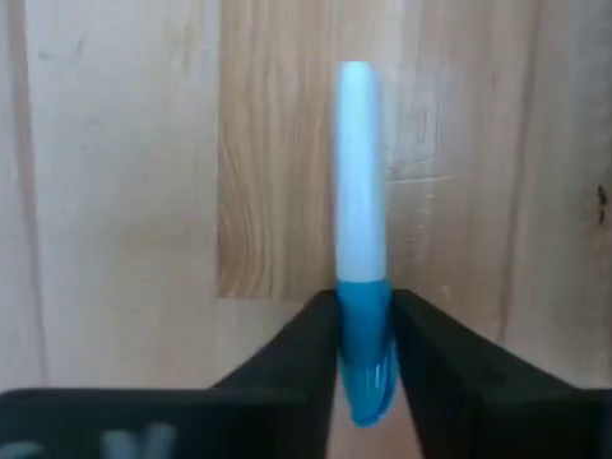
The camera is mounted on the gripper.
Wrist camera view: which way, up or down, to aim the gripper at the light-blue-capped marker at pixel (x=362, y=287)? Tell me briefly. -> Up, in the camera frame.
